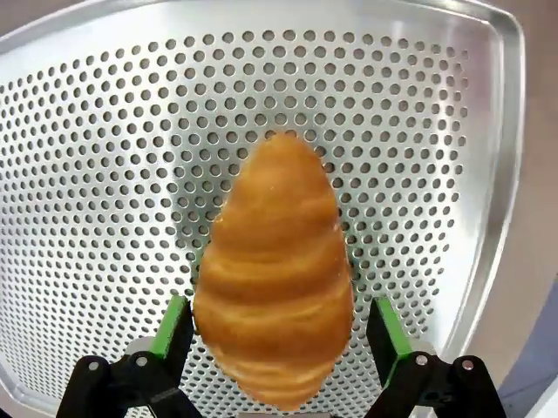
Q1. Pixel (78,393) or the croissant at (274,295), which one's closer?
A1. Pixel (78,393).

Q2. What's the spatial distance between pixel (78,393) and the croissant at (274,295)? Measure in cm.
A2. 7.3 cm.

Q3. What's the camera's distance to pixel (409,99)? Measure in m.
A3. 0.123 m.

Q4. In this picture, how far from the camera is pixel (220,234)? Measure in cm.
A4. 11.9 cm.

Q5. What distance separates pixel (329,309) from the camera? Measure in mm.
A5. 112 mm.

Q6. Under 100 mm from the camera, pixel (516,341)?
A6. No.

